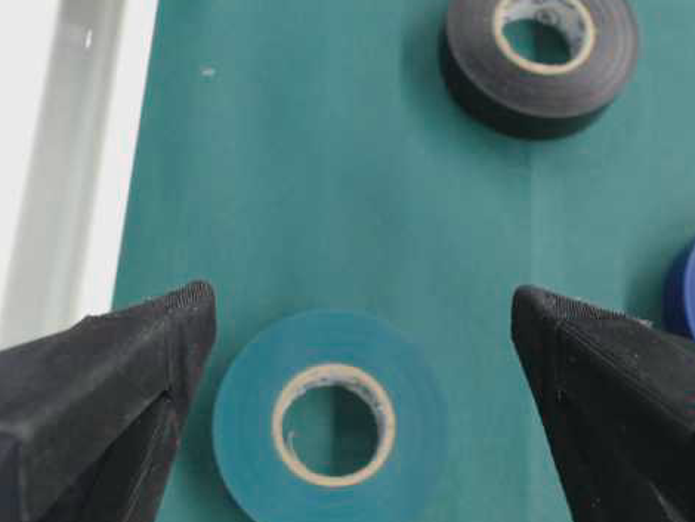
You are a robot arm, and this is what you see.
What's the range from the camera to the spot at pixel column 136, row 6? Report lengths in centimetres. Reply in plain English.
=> Along the camera's viewing axis, the spot at pixel column 136, row 6 is 30 cm out.
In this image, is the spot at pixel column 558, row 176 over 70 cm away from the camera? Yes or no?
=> no
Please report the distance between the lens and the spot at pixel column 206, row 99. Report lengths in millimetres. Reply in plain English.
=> In this image, the depth of the spot at pixel column 206, row 99 is roughly 332 mm.
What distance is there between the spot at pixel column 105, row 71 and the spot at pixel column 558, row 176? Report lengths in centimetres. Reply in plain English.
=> The distance separating the spot at pixel column 105, row 71 and the spot at pixel column 558, row 176 is roughly 16 cm.
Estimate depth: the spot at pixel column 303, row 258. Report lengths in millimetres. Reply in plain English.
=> The z-distance from the camera to the spot at pixel column 303, row 258 is 317 mm.
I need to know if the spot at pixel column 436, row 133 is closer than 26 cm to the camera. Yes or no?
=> no
